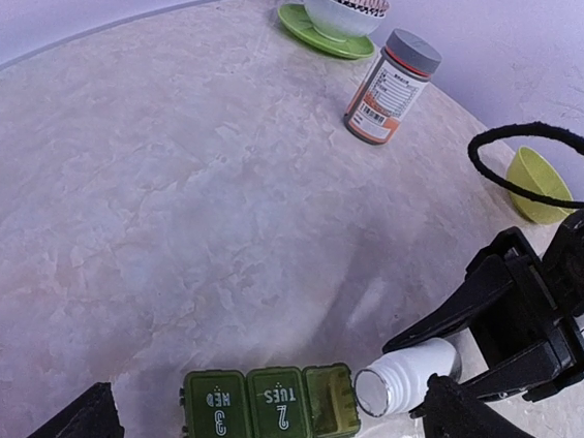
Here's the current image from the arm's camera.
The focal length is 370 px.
In a depth image where larger numbers mean farther from the camera, which would have the larger value, the grey cap near (411,50) or the white bottle near (391,387)? Answer: the grey cap
Going from the top of the image toward the bottom, which do you get to later: the grey cap near (411,50) or the white bottle near (391,387)? Answer: the white bottle
For the grey cap near (411,50) to switch to the other side of the gripper, must it move left or right in the camera's view? Answer: left
Annotating this image, I draw a line starting at the gripper and ending at the white bottle near (391,387). Does it head left or right? Answer: right
Using the usual image convention with the origin at the top-left corner, which has a smaller row index: the grey cap near (411,50) or the white bottle near (391,387)? Answer: the grey cap
